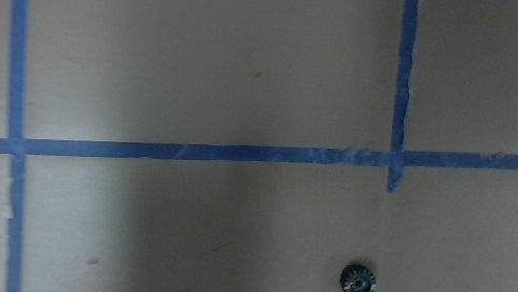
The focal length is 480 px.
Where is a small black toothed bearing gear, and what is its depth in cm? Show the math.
Pixel: (358, 284)
Edges: (342, 289), (373, 274)
Size in the image = √((373 - 342)² + (289 - 274)²) = 34 px
Physical size ≈ 2.3 cm
Depth = focal length · physical size / size in the image = 480 · 2.3 / 34 = 32.5 cm
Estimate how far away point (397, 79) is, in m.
0.307
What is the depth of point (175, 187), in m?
0.311
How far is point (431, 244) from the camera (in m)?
0.317
